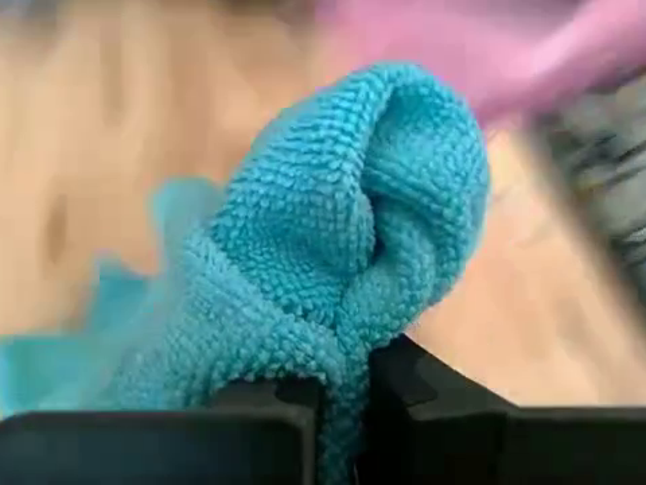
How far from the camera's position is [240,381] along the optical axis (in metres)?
0.065

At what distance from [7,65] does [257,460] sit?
0.340 metres

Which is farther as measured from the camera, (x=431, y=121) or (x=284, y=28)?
(x=284, y=28)

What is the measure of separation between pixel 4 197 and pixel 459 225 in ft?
0.796

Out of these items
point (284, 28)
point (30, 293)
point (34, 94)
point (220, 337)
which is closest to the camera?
point (220, 337)

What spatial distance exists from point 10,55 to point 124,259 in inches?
6.73

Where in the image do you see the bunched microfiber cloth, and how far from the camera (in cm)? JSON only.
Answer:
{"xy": [333, 256], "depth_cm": 8.2}

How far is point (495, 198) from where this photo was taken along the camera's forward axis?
46.8 centimetres

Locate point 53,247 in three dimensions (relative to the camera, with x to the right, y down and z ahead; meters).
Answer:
(-0.144, 0.002, 0.221)

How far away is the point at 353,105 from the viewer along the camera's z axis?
83mm

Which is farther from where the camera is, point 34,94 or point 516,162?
point 516,162

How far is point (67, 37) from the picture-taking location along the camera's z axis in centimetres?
31.0

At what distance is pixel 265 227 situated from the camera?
0.273ft

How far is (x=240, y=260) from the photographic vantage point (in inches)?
3.29

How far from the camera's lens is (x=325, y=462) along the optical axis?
7.5cm

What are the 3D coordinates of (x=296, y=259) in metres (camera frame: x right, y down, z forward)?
(-0.005, 0.003, 0.083)

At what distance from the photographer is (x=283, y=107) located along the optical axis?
0.386 metres

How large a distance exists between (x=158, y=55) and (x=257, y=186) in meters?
0.321
